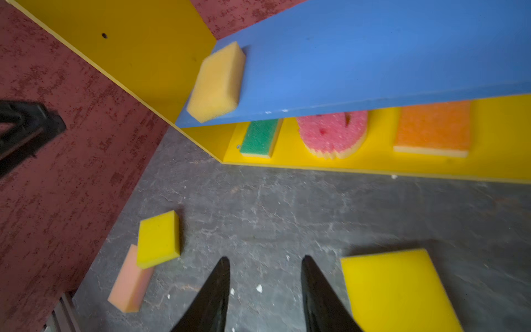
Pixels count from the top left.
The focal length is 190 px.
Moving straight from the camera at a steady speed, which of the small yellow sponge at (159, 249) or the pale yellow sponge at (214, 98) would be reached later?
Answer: the small yellow sponge
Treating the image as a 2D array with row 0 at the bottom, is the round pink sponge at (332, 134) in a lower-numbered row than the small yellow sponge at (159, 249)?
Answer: no
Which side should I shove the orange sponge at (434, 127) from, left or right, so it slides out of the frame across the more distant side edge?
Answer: right
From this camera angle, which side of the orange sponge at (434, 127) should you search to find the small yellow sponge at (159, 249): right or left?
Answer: left
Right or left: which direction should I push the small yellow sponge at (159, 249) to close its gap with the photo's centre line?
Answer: right
